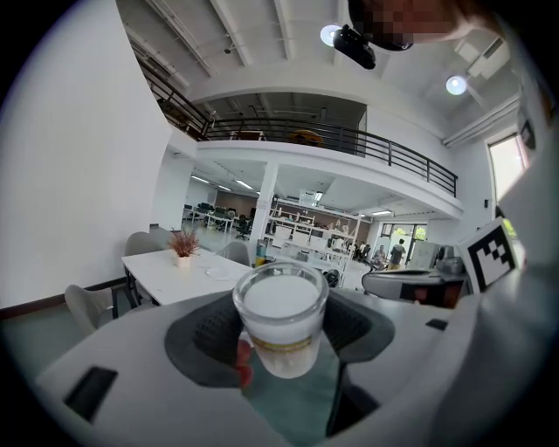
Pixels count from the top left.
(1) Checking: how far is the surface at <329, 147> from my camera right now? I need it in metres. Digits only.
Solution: 2.982
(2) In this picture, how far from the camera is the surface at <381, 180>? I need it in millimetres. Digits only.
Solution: 2340
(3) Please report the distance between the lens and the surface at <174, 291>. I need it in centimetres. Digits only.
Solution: 51.6
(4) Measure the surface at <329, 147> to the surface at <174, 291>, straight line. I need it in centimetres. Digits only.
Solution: 381.1
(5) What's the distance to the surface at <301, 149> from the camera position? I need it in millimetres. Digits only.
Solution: 2581
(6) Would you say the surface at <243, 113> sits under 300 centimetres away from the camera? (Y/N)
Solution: N
